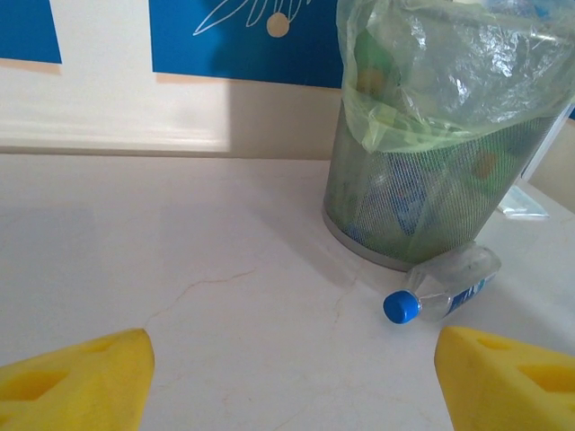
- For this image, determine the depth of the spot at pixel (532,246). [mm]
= 542
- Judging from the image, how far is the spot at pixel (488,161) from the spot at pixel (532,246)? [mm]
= 276
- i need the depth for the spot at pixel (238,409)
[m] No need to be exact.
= 0.28
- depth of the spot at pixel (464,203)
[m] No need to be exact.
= 0.39
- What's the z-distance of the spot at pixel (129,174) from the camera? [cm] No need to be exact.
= 53
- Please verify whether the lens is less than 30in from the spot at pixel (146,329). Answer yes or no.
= Yes
